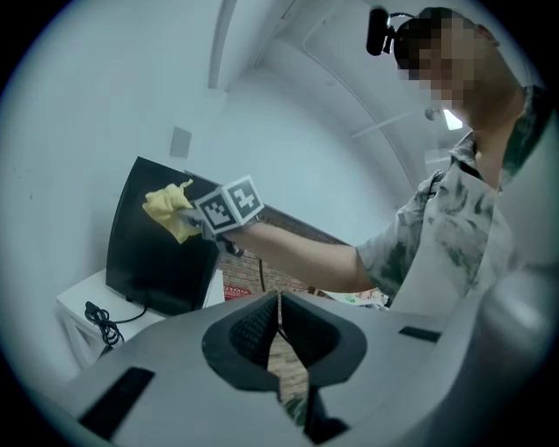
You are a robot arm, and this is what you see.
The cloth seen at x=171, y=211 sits 257 millimetres from the camera.
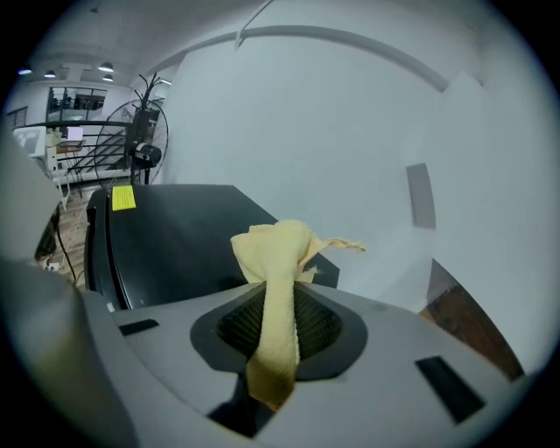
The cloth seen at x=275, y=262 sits 108 millimetres from the camera.
